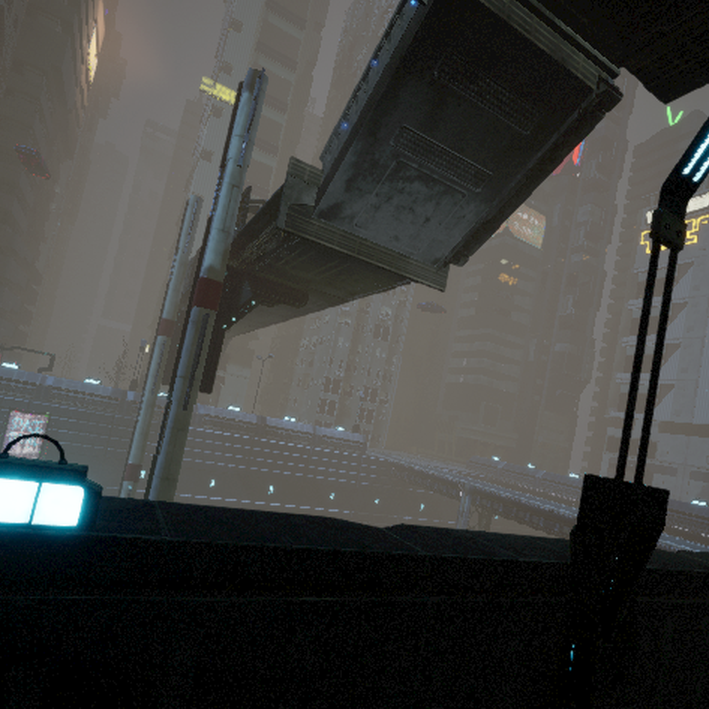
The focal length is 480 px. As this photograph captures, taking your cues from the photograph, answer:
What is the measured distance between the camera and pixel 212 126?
64.7 m

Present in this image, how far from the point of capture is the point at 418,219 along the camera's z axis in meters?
13.5

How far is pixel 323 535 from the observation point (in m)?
4.32

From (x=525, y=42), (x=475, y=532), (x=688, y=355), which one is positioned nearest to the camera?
(x=475, y=532)

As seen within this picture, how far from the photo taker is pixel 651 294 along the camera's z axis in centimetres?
496

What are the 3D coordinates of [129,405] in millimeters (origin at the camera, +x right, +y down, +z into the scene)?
(-19277, 4499, 41200)

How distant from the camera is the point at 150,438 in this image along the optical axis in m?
41.4

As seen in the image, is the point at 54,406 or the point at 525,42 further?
the point at 54,406

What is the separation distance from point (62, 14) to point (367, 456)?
183ft

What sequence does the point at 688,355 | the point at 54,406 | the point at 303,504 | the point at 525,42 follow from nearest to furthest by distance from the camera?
the point at 525,42
the point at 54,406
the point at 303,504
the point at 688,355

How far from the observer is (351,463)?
164ft

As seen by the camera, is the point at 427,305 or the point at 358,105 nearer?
the point at 358,105

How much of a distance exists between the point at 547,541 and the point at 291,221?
9.93 meters

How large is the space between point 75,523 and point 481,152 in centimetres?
1186

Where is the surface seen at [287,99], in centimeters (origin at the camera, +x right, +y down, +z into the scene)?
(-897, -3357, 6670)

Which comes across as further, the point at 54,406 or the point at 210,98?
the point at 210,98

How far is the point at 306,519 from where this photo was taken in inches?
192

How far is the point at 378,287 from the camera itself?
1755cm

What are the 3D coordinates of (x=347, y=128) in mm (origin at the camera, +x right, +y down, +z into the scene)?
(-190, -5673, 12616)

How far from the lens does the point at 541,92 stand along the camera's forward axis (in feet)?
36.1

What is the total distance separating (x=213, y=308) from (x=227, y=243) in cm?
241

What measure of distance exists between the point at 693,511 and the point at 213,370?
4026 cm

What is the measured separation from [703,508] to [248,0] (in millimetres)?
78744
